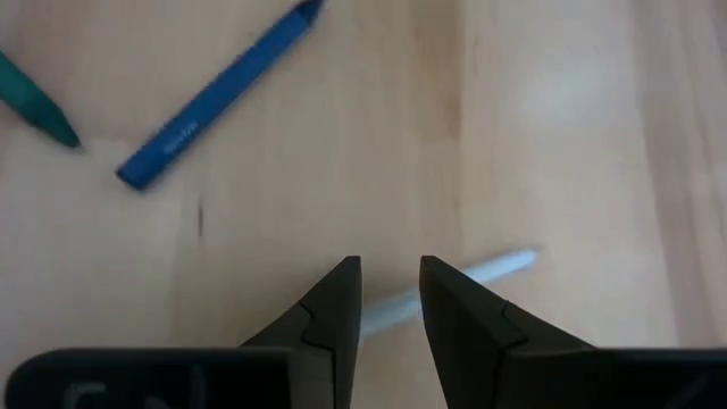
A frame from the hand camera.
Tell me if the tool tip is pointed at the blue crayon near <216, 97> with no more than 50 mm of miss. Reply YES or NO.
NO
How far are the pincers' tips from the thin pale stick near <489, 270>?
43 mm
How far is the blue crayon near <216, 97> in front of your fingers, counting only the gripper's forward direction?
14 mm
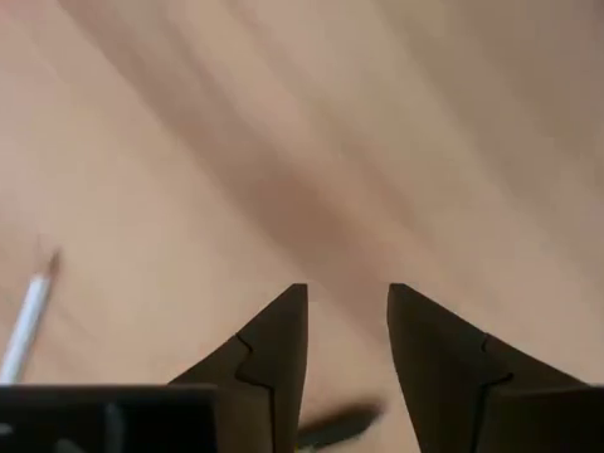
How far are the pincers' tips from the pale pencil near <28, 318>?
167 mm
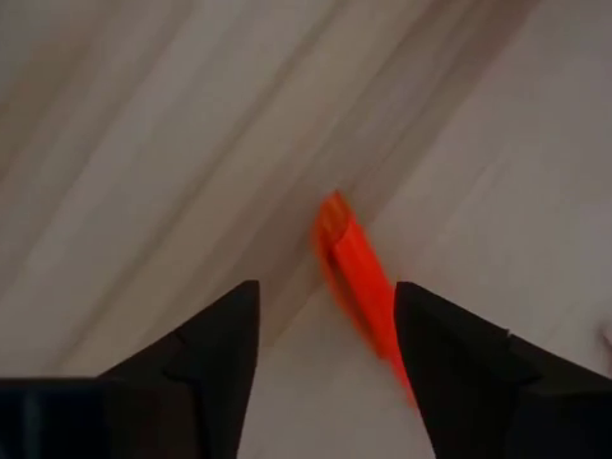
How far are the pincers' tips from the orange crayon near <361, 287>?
18 mm
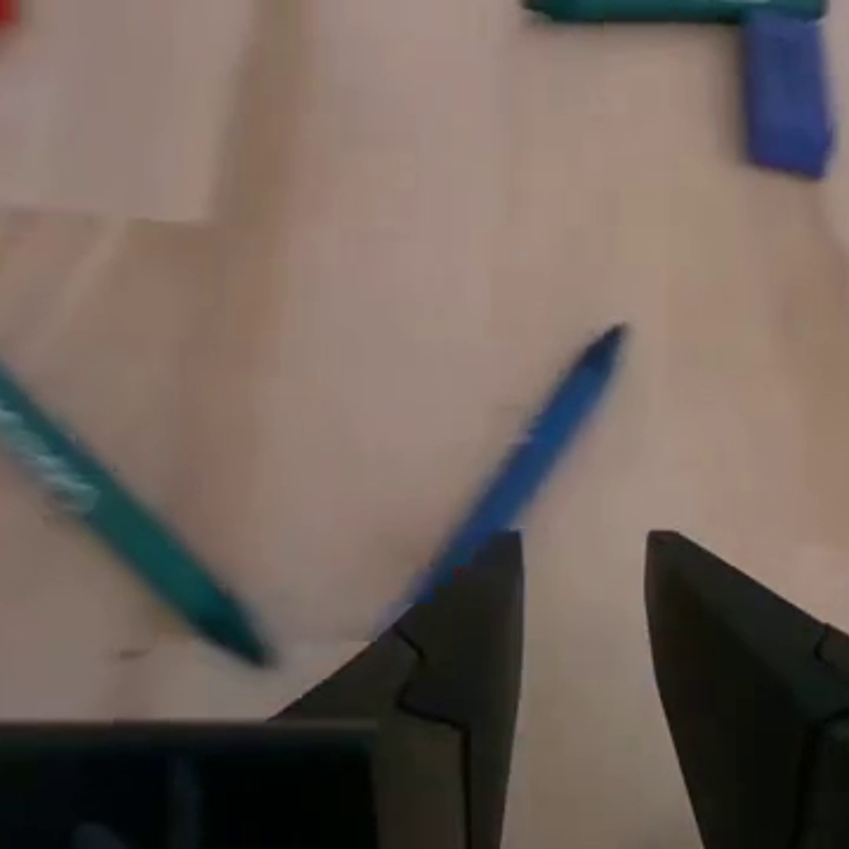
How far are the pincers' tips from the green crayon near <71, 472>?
83 mm
